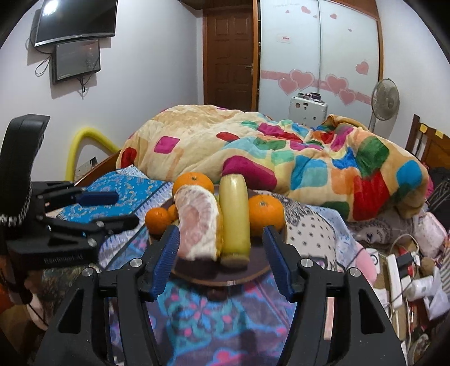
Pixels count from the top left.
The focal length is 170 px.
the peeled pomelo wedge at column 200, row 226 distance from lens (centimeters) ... 17.2
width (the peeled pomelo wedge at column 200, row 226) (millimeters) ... 47
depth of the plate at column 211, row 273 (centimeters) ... 18.0
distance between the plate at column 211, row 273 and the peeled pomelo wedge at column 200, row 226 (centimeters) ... 6.0
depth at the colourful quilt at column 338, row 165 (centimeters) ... 48.5
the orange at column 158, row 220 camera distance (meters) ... 0.209
